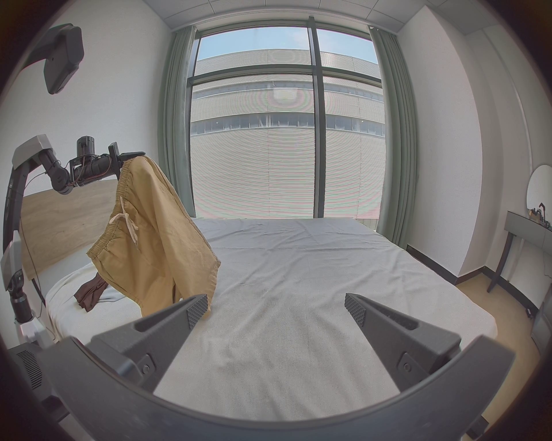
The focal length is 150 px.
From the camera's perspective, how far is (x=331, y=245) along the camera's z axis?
847 millimetres

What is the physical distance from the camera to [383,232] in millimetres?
1381

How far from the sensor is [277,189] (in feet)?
5.08

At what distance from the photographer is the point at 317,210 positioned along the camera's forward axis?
4.868 feet

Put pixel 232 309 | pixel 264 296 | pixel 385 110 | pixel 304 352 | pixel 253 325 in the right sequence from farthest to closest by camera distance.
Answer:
pixel 385 110, pixel 264 296, pixel 232 309, pixel 253 325, pixel 304 352

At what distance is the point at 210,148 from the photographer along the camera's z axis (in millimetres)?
1442

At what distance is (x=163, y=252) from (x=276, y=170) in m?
1.34

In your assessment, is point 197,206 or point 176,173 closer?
point 176,173

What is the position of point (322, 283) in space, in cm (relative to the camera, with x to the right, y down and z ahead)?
(17.8, 23.8, 52.6)

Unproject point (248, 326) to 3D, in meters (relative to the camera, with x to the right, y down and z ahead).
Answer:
(-0.075, 0.297, 0.359)

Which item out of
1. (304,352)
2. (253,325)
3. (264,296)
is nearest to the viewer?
(304,352)

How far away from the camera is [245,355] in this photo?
27.3cm

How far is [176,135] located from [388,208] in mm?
2320

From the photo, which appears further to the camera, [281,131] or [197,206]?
[197,206]

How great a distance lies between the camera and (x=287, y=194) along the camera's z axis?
61.57 inches

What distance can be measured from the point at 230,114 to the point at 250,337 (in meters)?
1.82

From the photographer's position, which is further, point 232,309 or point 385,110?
point 385,110

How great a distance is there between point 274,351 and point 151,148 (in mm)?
1914

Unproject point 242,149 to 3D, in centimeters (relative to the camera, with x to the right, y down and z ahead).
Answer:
(-34.0, -74.4, 144.5)

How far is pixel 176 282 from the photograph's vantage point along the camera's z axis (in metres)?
0.33

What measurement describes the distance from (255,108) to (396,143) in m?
1.50

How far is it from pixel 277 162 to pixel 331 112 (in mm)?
768

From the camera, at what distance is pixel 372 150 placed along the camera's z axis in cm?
130.3
